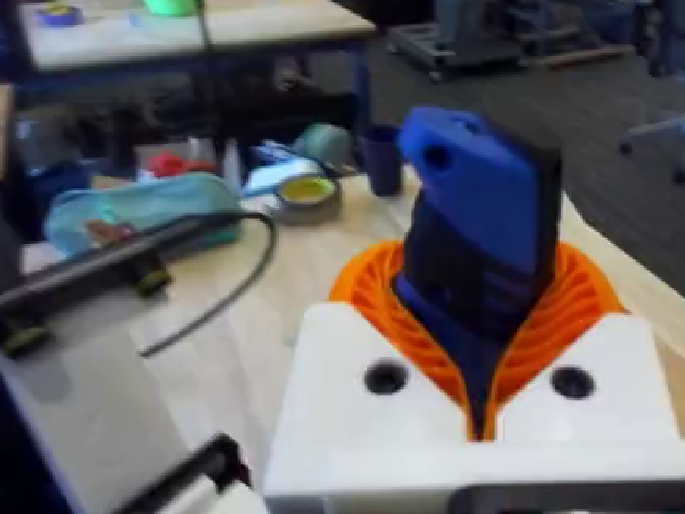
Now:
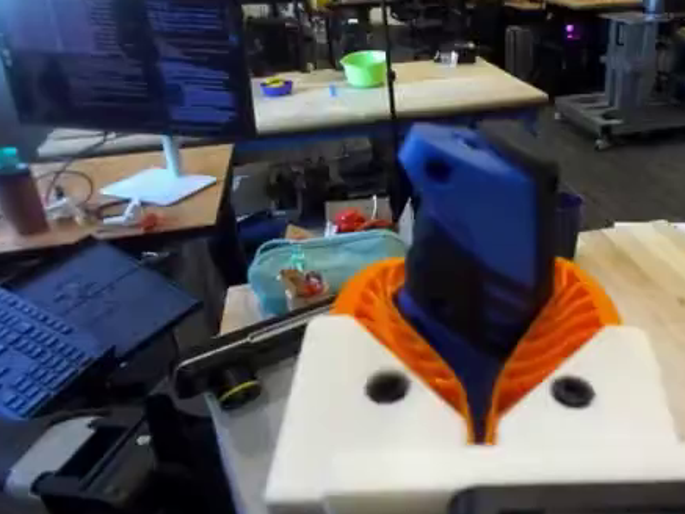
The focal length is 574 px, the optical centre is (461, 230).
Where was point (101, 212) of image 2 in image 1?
out of view
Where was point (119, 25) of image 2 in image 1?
out of view
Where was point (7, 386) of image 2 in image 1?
out of view
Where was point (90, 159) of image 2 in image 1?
out of view
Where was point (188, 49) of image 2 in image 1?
out of view
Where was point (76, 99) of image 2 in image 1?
out of view
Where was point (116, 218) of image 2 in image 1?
out of view
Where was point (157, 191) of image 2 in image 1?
out of view
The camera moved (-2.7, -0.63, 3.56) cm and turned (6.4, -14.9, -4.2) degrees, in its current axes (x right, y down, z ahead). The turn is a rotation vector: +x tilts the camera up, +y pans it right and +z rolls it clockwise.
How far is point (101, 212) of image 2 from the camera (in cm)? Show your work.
In image 1: out of view, so can't triangulate
Depth by eye: about 105.9 cm
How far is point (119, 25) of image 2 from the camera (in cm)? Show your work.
In image 1: out of view, so can't triangulate
Depth by eye: about 104.3 cm
